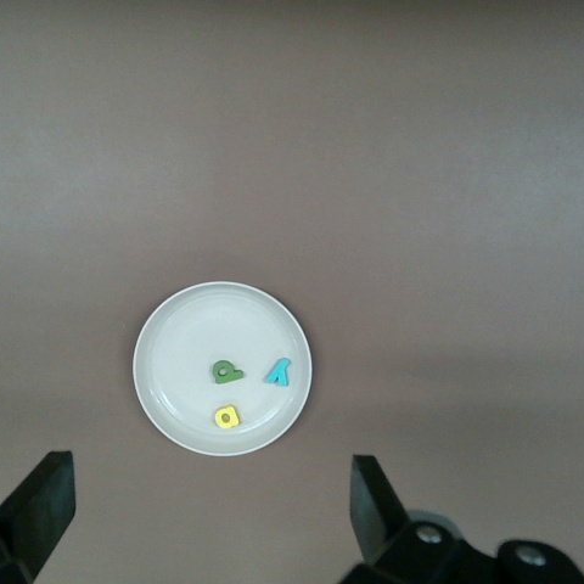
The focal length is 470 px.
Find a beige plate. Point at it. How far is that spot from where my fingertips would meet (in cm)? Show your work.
Where the fingertips would meet: at (216, 465), depth ≈ 16.4 cm
Beige plate: at (181, 342), depth ≈ 53.9 cm
Ahead = object depth - fingertip depth = 53.9 - 16.4 = 37.5 cm
Right of the fingertips ≈ -6.4 cm
Down from the fingertips ≈ -0.4 cm
Total distance = √(ahead² + right² + down²) = √(37.5² + (-6.4)² + (-0.4)²) = 38.0 cm
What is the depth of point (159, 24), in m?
0.51
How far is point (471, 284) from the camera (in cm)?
52.6
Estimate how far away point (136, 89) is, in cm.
51.9
